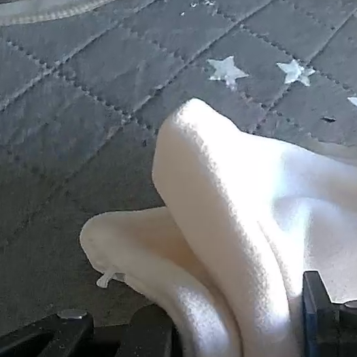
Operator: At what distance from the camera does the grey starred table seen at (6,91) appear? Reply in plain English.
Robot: Maybe 0.242 meters.
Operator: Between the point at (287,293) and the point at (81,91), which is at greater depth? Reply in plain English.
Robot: It would be the point at (81,91).
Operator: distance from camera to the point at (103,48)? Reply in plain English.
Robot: The camera is 0.274 meters from the point at (103,48).
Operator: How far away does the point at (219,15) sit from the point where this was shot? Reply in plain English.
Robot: Its depth is about 0.314 meters.
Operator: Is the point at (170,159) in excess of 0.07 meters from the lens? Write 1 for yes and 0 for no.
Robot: 1
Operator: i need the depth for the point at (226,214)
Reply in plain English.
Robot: Around 0.115 meters.
